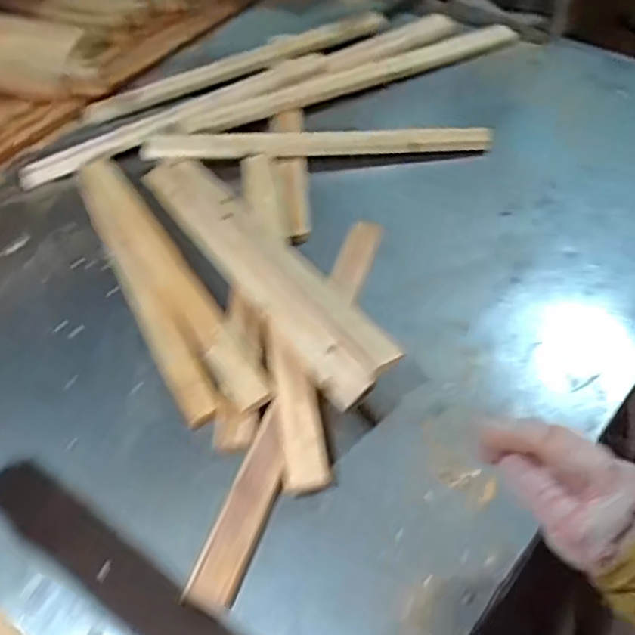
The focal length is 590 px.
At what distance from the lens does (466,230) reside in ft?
2.570

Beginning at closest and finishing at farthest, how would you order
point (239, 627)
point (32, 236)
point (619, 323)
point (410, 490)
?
point (239, 627) < point (410, 490) < point (619, 323) < point (32, 236)

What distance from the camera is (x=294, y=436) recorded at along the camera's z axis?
1.948 feet

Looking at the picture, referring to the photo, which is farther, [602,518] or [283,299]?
[283,299]

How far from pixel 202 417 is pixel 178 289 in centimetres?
17.2

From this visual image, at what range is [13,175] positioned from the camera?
37.41 inches

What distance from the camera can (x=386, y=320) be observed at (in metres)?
0.668

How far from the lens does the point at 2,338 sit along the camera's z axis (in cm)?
76.9

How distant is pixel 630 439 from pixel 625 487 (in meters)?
1.010

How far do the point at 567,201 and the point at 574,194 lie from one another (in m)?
0.023

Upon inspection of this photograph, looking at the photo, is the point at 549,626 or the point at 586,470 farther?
the point at 549,626

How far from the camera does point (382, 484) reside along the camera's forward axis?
0.584m

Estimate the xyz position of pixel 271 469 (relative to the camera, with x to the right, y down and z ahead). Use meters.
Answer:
(-0.045, 0.150, 0.583)

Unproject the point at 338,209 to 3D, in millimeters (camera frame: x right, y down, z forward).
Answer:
(30, -158, 861)

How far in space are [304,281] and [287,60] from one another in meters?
0.638

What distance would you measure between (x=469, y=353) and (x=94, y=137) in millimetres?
734

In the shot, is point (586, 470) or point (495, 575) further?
point (495, 575)

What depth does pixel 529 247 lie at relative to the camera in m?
0.732

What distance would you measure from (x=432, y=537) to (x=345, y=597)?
0.096m

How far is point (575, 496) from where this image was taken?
1.275 feet

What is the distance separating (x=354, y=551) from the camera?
55.2 cm

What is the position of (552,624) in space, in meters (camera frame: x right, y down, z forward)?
(0.420, 0.547, 1.056)

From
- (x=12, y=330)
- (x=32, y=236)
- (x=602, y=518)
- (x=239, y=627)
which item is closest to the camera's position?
(x=602, y=518)
